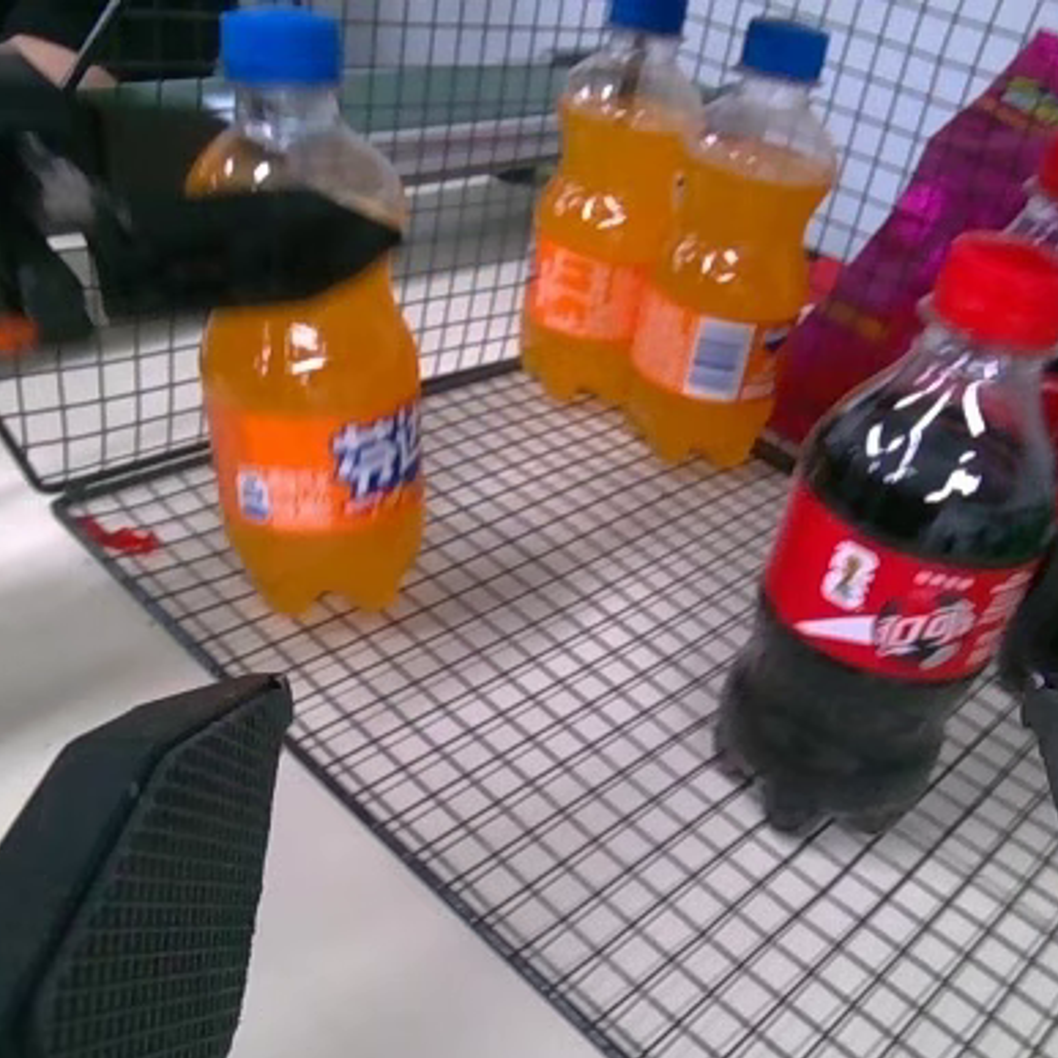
* **the bottle at (917,520) width (real) (centimetres):** 6
* **physical length of the bottle at (917,520) (centimetres):** 15
* **the bottle at (917,520) range from camera (centimetres):** 24
